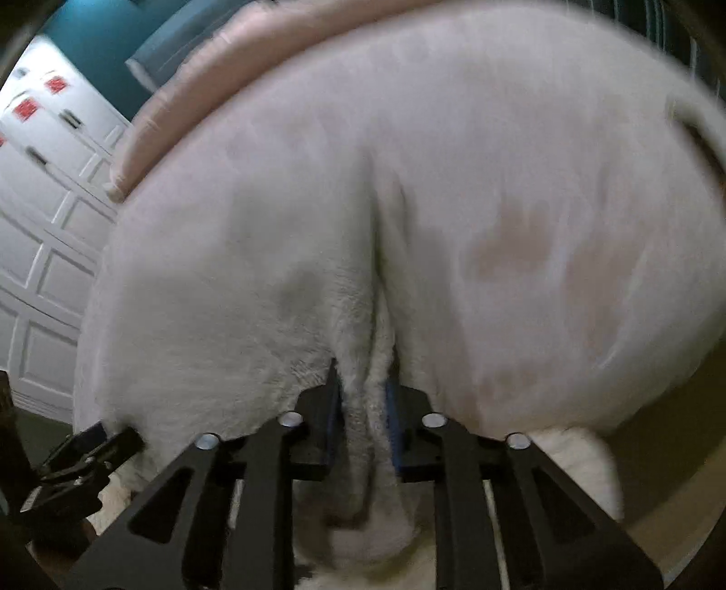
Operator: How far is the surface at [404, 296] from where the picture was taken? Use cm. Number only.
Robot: 15.3
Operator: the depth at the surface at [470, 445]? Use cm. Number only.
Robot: 6.7
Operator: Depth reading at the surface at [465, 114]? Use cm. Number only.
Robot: 20.5
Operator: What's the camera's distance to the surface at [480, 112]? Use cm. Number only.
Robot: 19.9
